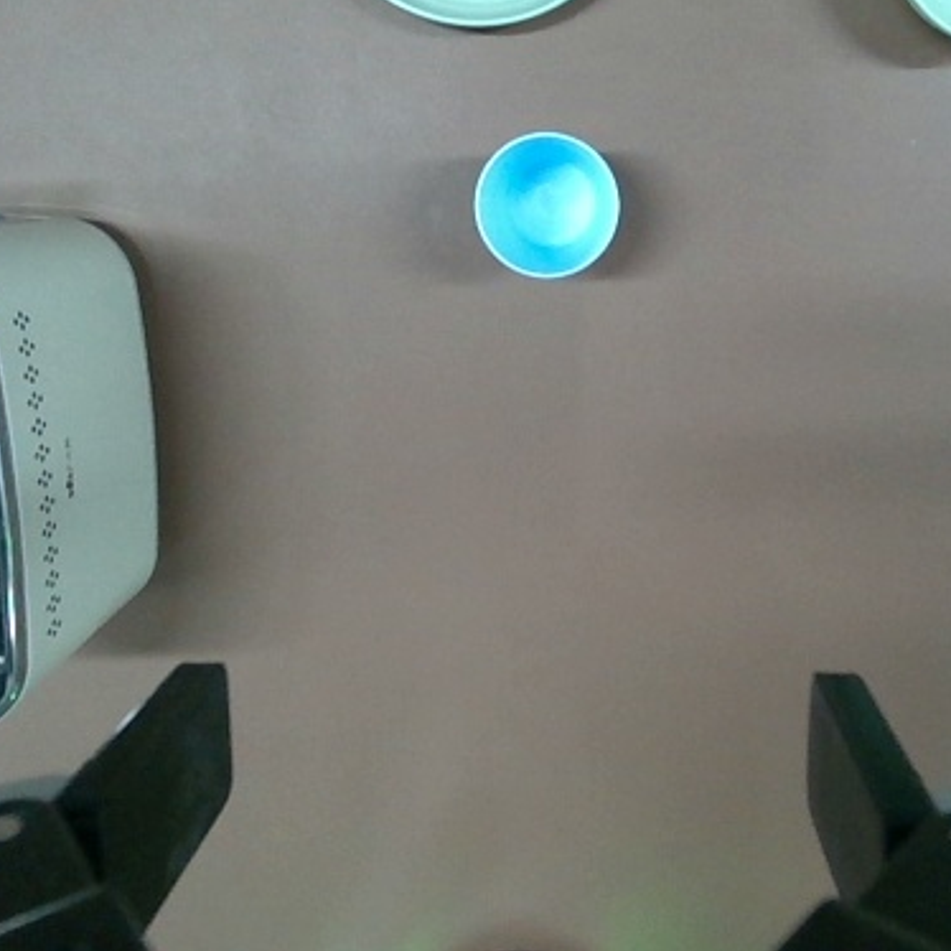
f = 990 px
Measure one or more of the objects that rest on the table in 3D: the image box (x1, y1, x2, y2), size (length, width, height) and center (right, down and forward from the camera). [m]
small blue cup: [476, 132, 620, 280], [0.080, 0.080, 0.042], [0.042, -0.159, 0.570] m

